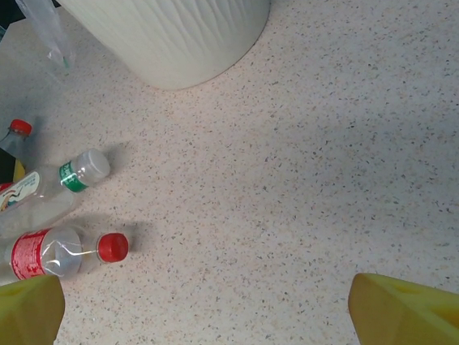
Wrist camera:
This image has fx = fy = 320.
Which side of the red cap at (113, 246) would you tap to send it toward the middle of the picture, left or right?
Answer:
Left.
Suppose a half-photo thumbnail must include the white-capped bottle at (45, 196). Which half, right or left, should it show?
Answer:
Left.
